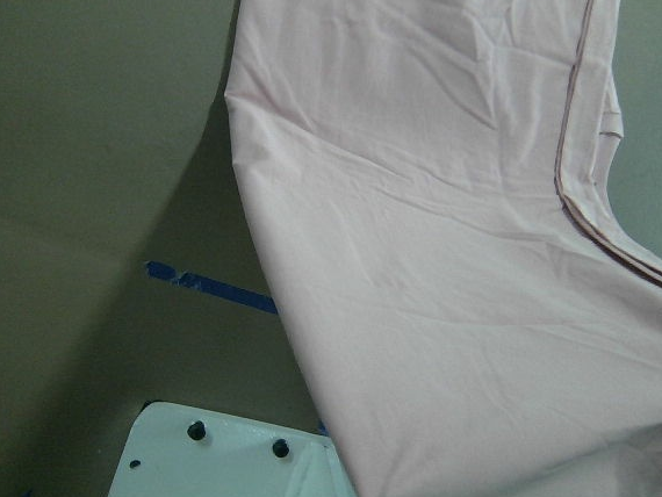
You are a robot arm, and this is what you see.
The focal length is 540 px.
**Question:** Relative to the camera, is pixel x=224, y=258 nearer than pixel x=587, y=34?
**Answer:** yes

**Question:** At what distance from the camera does pixel x=214, y=86 appear? Tell me briefly.
**Answer:** Pixel x=214, y=86 is at a depth of 35 centimeters.

**Question:** Distance of pixel x=303, y=105 from the lens? Tell me briefly.
**Answer:** The range from the camera to pixel x=303, y=105 is 37 centimeters.

**Question:** i need the depth for pixel x=90, y=389
Tell me briefly.
**Answer:** The camera sees pixel x=90, y=389 at a depth of 34 centimeters.

